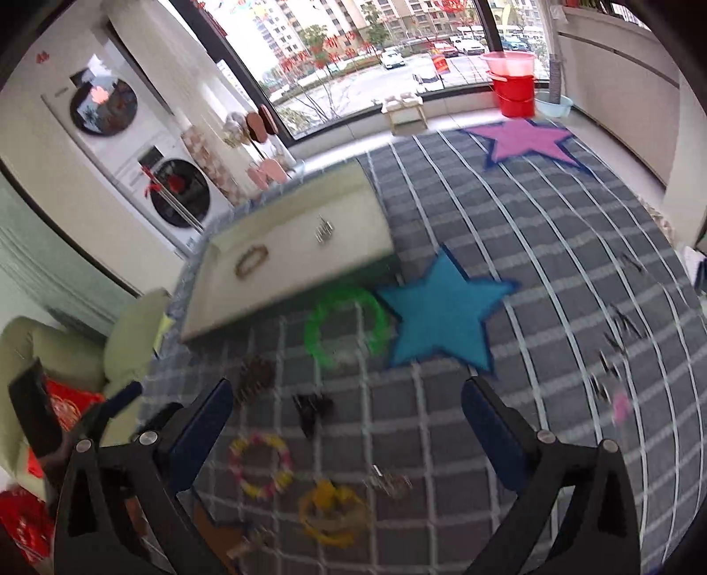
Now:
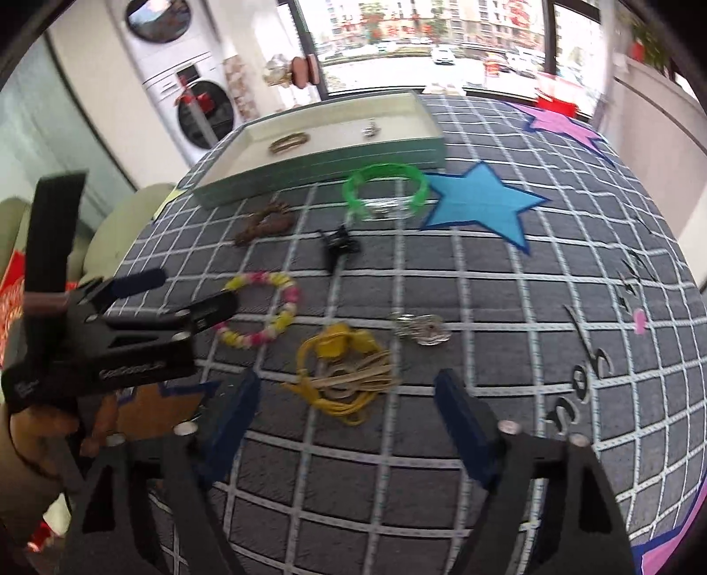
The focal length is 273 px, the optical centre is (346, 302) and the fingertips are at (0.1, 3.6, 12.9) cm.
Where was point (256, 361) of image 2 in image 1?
[274, 505]
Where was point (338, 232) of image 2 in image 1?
[308, 400]
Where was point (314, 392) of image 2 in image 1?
[318, 531]
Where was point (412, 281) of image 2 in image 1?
[380, 437]
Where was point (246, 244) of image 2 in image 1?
[239, 404]
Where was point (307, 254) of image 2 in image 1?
[290, 411]
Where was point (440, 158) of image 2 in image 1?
[394, 267]
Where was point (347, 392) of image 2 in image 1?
[341, 529]
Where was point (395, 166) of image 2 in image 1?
[351, 291]
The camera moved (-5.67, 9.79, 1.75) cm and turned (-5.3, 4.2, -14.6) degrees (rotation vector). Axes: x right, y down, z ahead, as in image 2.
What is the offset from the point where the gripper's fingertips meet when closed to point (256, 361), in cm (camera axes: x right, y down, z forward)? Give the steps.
In image 1: (274, 505)
Lens distortion: too large to triangulate
Depth ≈ 17.0 cm
Right of the camera ≈ -5.9 cm
Down from the camera ≈ 3.9 cm
Offset = (right, down, depth) − fingertips = (-5.9, 3.9, 17.0) − (0.1, 3.6, 12.9) = (-6.0, 0.3, 4.1) cm
Between the fingers? no
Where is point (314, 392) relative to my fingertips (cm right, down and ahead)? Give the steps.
In image 1: (318, 531)
Lens distortion: too large to triangulate
Depth ≈ 14.2 cm
Right of the camera ≈ -1.7 cm
Down from the camera ≈ 4.9 cm
Offset = (right, down, depth) − fingertips = (-1.7, 4.9, 14.2) − (0.1, 3.6, 12.9) = (-1.8, 1.3, 1.3) cm
Between the fingers? maybe
